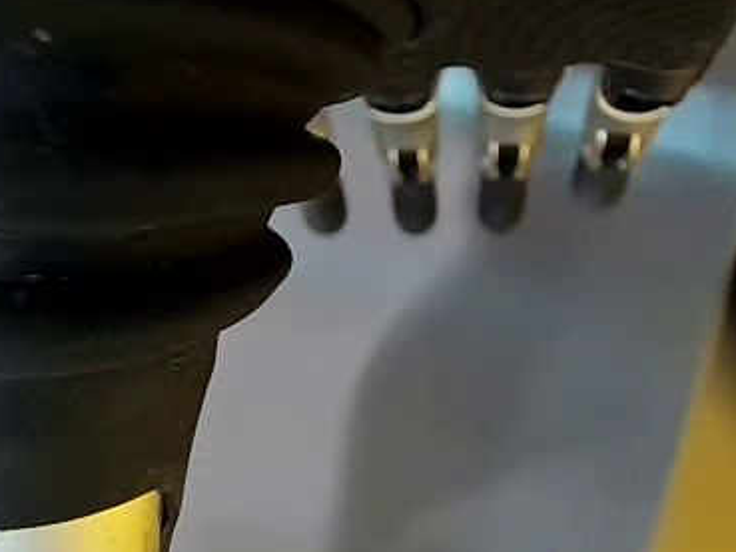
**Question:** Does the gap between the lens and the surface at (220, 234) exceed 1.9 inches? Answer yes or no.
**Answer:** yes

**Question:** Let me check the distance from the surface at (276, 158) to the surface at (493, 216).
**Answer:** 6 inches

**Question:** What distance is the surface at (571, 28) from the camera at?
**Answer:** 3 inches

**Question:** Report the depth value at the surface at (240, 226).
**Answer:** 3 inches

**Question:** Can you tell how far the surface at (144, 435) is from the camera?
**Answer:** 3 inches

